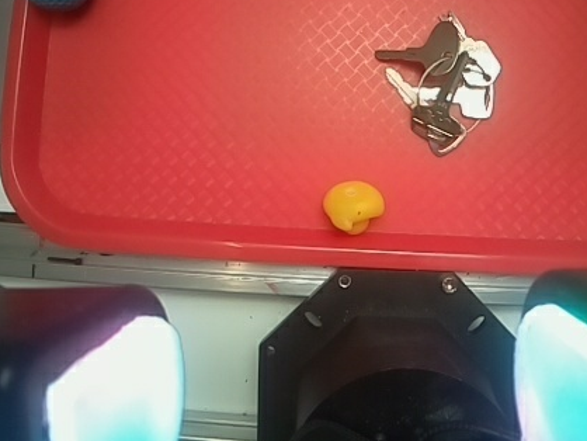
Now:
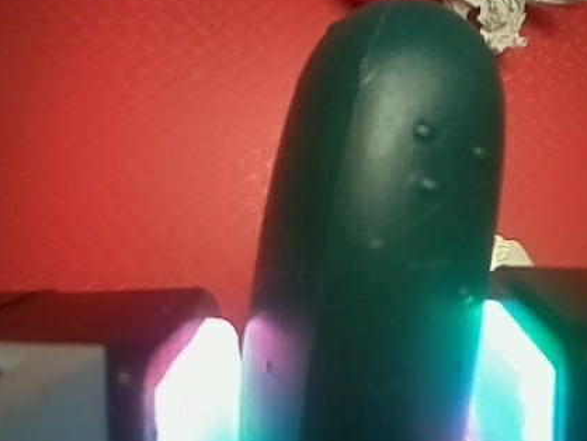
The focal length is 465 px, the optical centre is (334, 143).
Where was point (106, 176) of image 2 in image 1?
[194, 8]
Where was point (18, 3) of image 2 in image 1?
out of view
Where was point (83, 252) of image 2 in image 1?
[184, 58]
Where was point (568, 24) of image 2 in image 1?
out of view
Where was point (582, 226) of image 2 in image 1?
[538, 34]
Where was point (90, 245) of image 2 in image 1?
[188, 54]
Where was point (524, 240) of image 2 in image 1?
[491, 44]
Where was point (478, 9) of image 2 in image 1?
out of view
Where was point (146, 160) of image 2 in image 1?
out of view
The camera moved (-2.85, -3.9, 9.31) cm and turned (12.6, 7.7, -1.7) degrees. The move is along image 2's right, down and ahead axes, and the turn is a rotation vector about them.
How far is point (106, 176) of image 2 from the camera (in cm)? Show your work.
Match in image 1: (194, 8)
Lens distortion: small
Without the rotation = (194, 8) rotated by (-12.6, -7.7, 1.7) degrees = (132, 105)
Parallax in y = 105 - 176 = -71 px
Pixels from centre = 105 - 143 = -38 px
Depth = (focal length * move down - pixels from centre * move ahead) / parallax = (465 * (-3.9) - (-38) * 9.31) / (-71) = (-1813.5 - (-353.78)) / (-71) = -1459.72 / (-71) = 20.6 cm
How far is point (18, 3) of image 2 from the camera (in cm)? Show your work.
Match in image 1: out of view, so can't triangulate
Estimated depth ~ 21.4 cm
